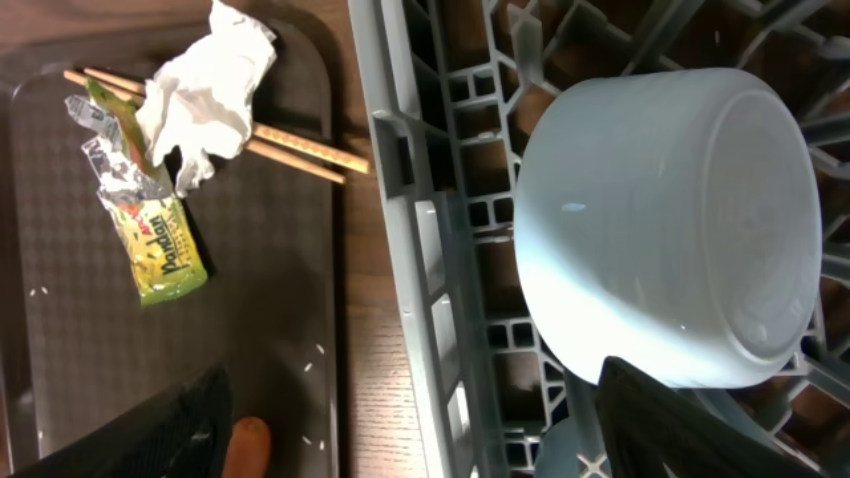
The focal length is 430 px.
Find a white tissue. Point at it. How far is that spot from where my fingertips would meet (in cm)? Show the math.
Where the fingertips would meet: at (420, 395), depth ≈ 9.5 cm
White tissue: at (193, 117), depth ≈ 26.8 cm
Ahead = object depth − fingertip depth = 26.8 − 9.5 = 17.3 cm
Right of the fingertips ≈ -14.2 cm
Down from the fingertips ≈ -11.0 cm
Distance = √(ahead² + right² + down²) = √(17.3² + (-14.2)² + (-11.0)²) = 24.9 cm
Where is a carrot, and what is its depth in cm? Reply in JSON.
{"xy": [249, 449], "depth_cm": 27.8}
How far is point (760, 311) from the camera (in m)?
0.125
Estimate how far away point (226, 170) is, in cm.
28.8
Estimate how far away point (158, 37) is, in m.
0.293
